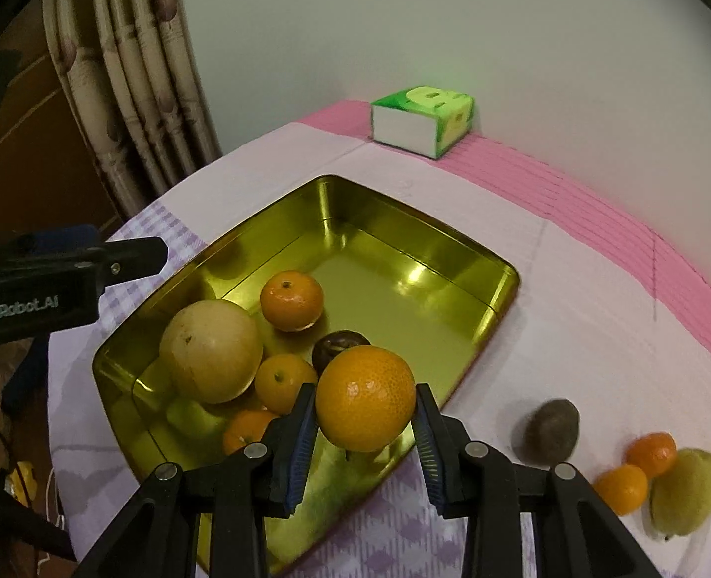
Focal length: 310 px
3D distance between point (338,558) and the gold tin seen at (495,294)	7.5 inches
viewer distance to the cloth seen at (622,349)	7.0 inches
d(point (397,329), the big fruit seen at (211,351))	4.6 inches
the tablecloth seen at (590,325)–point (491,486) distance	8.3 inches
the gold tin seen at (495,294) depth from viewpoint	7.6 inches
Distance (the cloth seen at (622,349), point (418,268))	7.5 inches
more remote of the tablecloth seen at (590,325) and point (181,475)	the tablecloth seen at (590,325)
